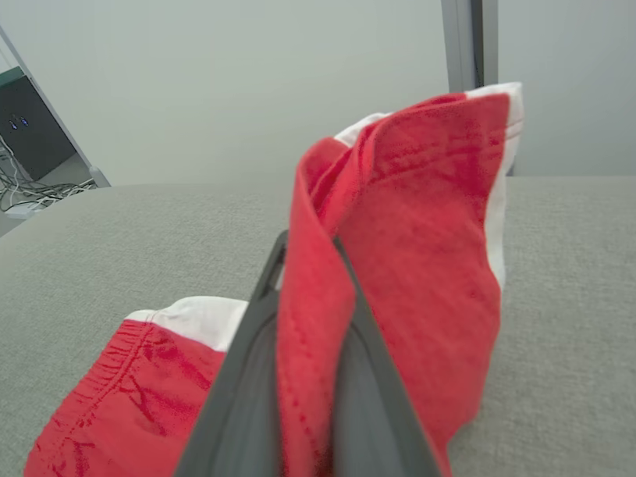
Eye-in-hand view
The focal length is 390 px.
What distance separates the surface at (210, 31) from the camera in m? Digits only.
0.64
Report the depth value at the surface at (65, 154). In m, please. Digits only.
2.11
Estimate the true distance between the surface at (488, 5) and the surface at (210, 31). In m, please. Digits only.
0.44
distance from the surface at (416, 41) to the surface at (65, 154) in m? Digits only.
2.24
